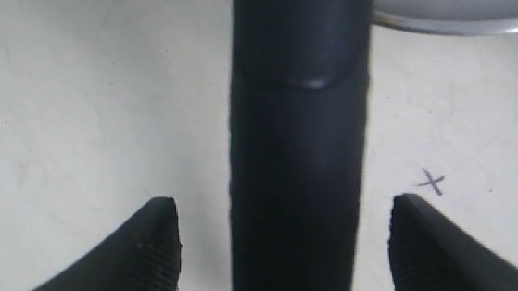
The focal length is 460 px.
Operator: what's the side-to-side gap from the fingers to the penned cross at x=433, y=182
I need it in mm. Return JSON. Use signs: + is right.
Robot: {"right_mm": 49}
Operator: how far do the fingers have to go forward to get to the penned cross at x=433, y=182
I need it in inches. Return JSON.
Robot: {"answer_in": 1.2}
